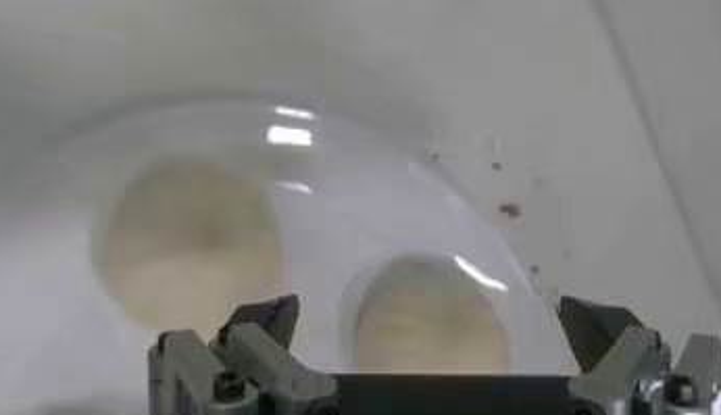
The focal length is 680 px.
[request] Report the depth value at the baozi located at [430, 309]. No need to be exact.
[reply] ~0.36 m.
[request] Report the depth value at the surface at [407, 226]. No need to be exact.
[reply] ~0.37 m.
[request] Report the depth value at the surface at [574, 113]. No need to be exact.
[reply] ~0.44 m.
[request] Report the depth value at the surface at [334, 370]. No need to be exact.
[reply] ~0.34 m.
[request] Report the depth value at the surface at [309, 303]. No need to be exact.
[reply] ~0.34 m.
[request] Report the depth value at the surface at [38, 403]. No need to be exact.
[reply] ~0.29 m.
